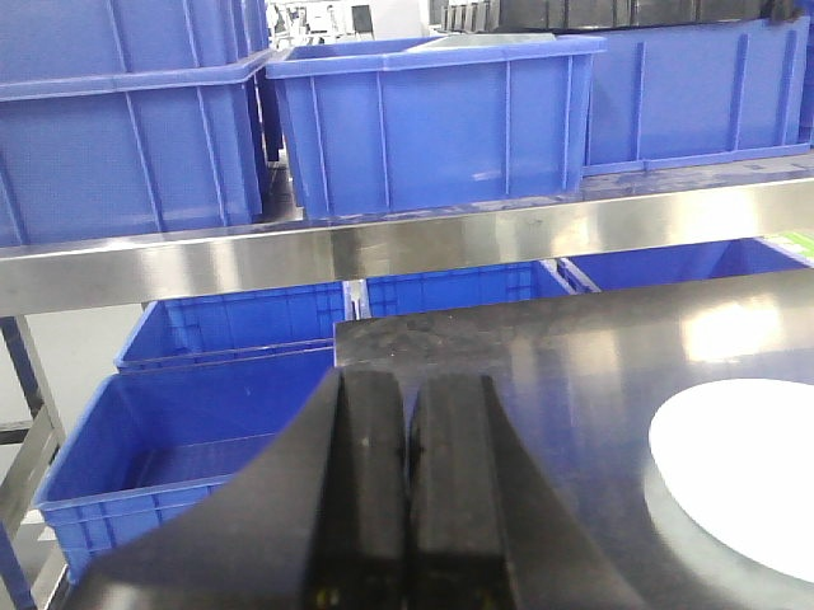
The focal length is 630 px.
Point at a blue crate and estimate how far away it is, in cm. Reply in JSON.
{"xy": [162, 437], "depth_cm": 122.6}
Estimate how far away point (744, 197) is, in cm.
65.6
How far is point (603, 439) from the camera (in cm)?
45.7
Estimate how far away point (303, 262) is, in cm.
64.1
